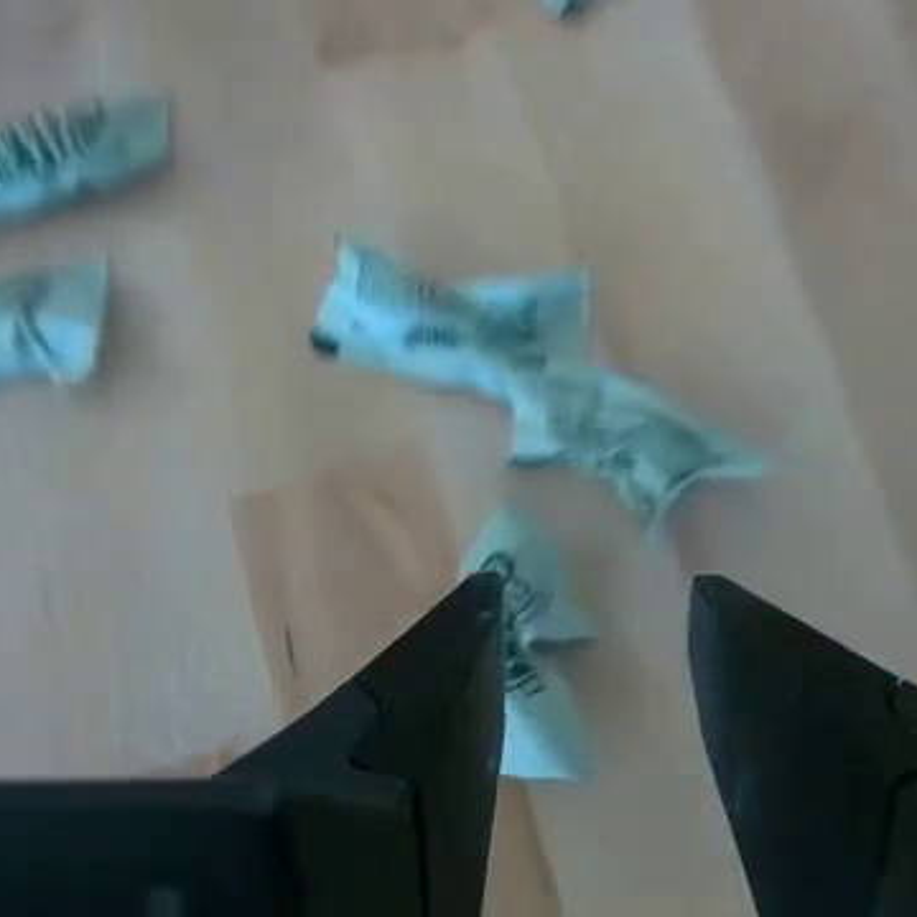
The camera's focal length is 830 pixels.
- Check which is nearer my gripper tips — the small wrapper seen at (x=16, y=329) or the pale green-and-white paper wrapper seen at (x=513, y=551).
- Nearer: the pale green-and-white paper wrapper
